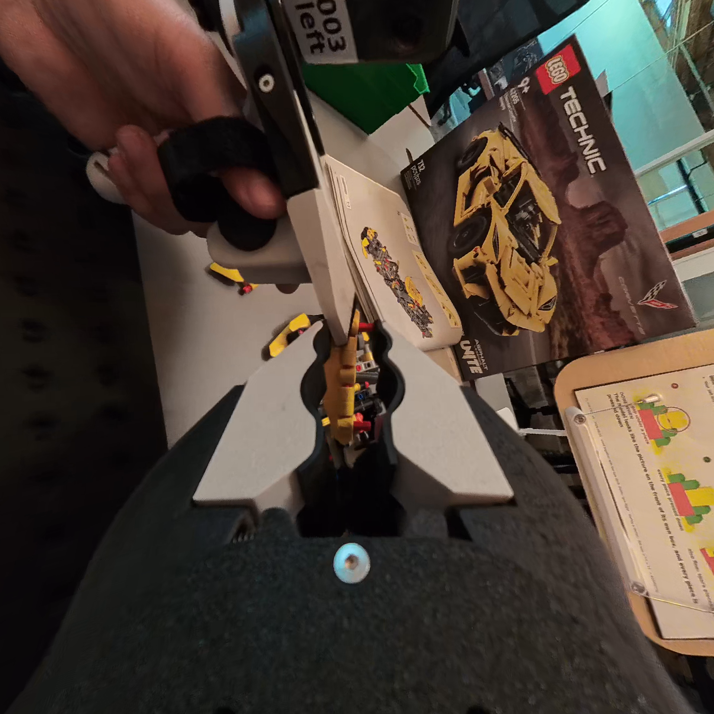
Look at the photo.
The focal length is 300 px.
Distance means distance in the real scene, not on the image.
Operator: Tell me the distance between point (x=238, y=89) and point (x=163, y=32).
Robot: They're about 3.0 cm apart.
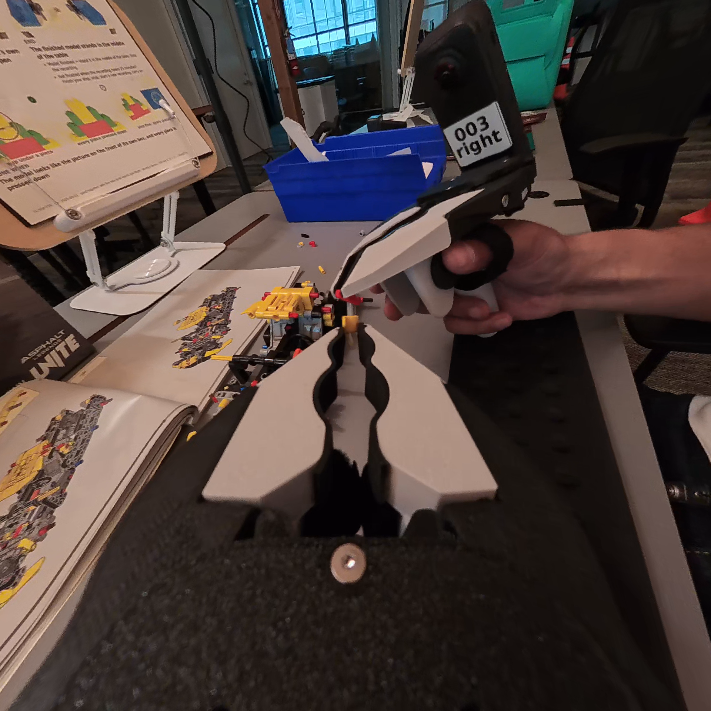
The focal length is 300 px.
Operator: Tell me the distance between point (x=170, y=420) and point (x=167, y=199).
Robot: They're about 41.9 cm apart.
